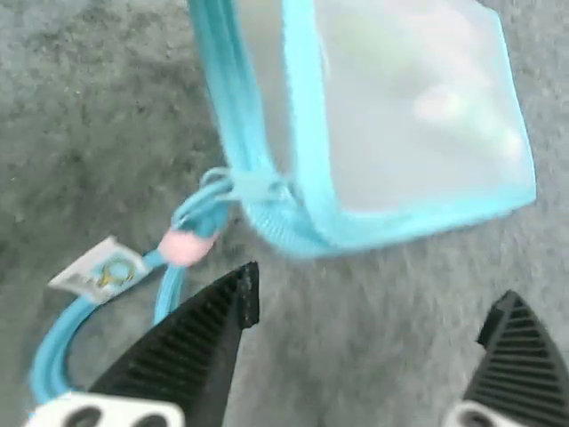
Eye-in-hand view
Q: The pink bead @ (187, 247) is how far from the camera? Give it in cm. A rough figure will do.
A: 17 cm
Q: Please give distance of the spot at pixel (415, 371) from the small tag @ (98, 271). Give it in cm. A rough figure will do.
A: 18 cm
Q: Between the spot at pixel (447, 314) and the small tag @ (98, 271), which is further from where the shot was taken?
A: the spot at pixel (447, 314)
